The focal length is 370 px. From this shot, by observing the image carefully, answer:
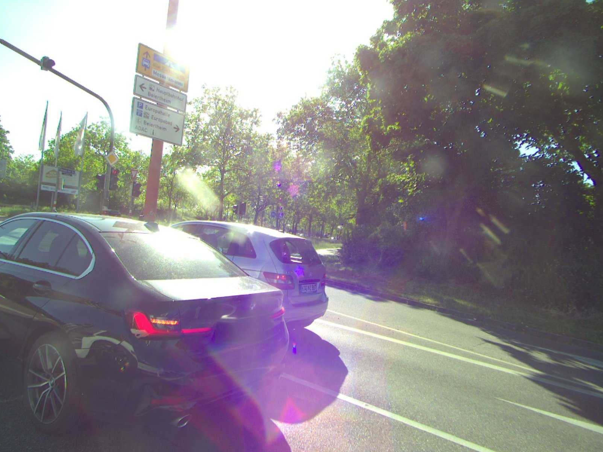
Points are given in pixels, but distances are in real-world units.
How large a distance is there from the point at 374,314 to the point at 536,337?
3.76m

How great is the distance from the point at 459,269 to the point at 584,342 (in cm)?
529

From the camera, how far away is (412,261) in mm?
15775

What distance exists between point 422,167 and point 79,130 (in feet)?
110

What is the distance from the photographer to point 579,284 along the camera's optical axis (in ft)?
36.7

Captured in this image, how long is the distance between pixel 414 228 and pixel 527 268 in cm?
483

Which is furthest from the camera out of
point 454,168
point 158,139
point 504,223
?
point 504,223

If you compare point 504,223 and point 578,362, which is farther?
point 504,223

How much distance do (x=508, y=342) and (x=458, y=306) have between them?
3.00 m

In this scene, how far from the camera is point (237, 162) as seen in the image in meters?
35.4

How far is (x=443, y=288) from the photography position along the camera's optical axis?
13096mm

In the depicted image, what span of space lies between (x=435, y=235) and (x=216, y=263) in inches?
585

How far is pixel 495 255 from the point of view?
13510 mm

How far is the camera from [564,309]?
1117cm

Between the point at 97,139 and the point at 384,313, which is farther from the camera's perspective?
the point at 97,139

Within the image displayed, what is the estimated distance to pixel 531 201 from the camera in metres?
15.4

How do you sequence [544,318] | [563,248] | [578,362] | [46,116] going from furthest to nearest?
1. [46,116]
2. [563,248]
3. [544,318]
4. [578,362]

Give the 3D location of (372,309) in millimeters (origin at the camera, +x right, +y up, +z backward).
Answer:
(1807, -2052, -9526)

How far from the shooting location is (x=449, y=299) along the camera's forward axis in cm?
1193

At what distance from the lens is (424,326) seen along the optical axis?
27.2ft

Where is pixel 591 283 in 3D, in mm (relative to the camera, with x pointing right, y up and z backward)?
(8358, -1599, -11166)

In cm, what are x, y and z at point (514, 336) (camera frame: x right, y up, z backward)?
(483, -243, -867)

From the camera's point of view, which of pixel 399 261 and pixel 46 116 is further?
pixel 46 116
